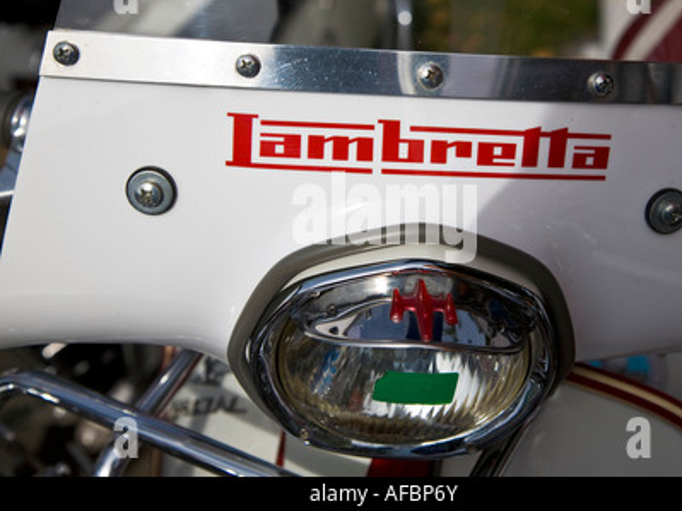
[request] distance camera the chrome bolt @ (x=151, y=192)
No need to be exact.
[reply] Roughly 26 inches.
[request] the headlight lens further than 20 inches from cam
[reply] Yes.
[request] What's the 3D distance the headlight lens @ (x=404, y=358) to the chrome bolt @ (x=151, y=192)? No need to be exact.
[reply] Roughly 7 inches.
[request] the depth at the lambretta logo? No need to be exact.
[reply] Roughly 26 inches.
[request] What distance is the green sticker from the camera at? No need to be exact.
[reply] Roughly 26 inches.
